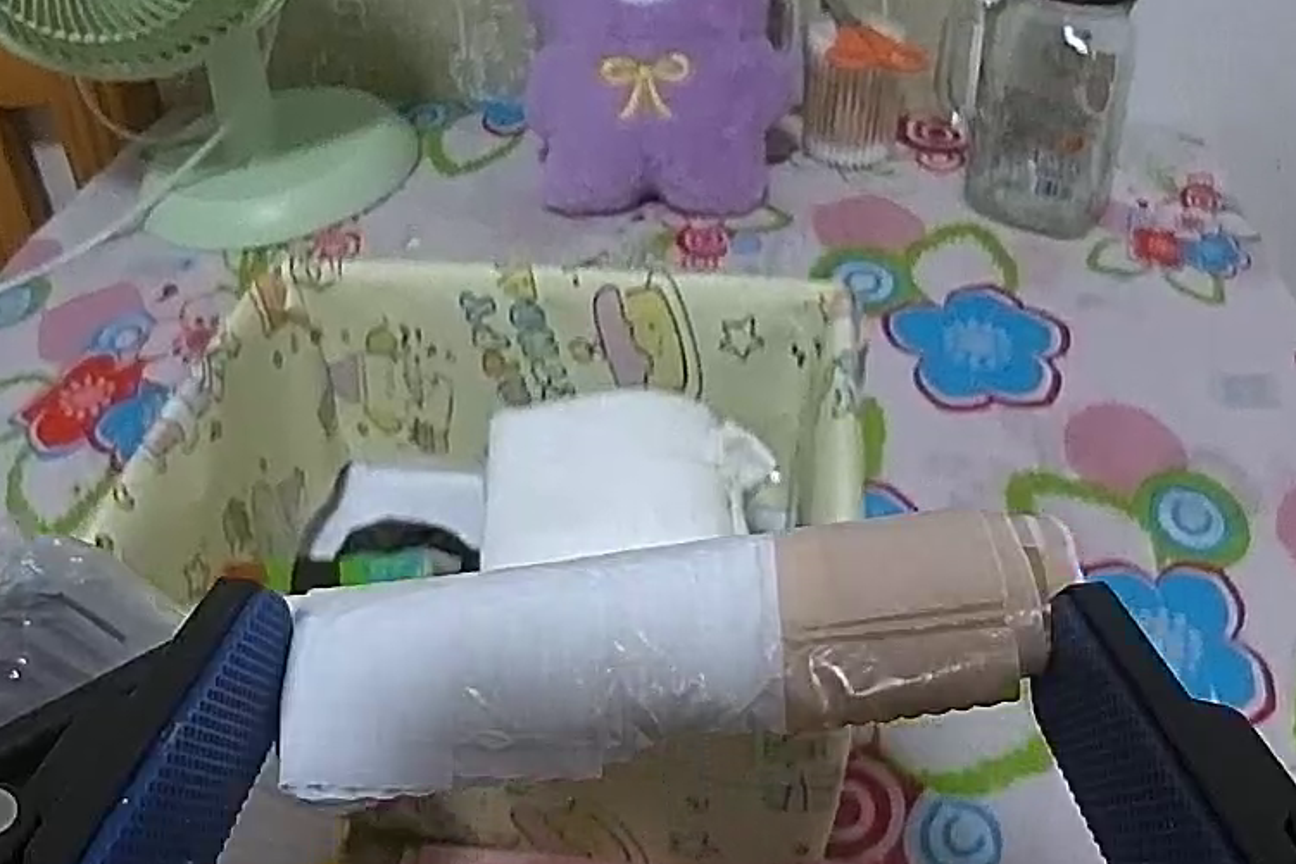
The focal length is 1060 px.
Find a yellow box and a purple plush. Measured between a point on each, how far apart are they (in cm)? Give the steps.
Yellow box: at (377, 361), depth ≈ 35.9 cm
Purple plush: at (654, 88), depth ≈ 52.2 cm
Difference in the image plane ≈ 15.9 cm
Depth difference = 52.2 − 35.9 = 16.3 cm
Straight-line distance = √(difference in the image plane² + depth difference²) = √(15.9² + 16.3²) = 22.8 cm
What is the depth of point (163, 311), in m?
0.500
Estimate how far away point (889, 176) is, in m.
0.581
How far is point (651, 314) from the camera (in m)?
0.338
